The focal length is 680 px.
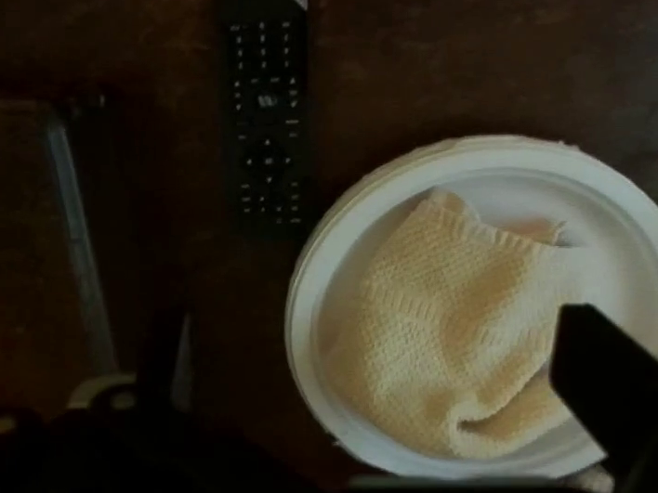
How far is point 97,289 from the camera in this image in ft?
1.185

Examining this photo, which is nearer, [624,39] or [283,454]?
[624,39]

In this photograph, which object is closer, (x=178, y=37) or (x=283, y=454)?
(x=178, y=37)

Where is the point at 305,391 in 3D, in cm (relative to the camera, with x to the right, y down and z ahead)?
(-1.7, 10.2, 48.0)

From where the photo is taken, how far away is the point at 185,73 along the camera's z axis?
0.433 metres

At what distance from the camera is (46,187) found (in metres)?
0.332

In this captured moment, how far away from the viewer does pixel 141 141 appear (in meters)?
0.447

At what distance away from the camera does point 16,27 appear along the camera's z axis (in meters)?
0.417

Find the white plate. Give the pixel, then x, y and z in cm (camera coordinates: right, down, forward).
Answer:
(305,307), at (-1.7, 4.1, 45.8)

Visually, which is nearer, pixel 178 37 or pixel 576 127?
pixel 178 37

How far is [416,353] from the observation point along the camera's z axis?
44.5cm

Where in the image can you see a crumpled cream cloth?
(456,326)

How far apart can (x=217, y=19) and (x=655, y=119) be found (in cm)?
28.3

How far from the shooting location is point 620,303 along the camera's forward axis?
479mm

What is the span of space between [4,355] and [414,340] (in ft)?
0.819

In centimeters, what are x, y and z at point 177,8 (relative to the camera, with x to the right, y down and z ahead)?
(-9.5, -14.9, 41.9)

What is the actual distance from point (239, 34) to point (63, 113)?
12.1 cm

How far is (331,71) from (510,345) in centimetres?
20.9

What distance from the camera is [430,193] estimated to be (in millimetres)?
437
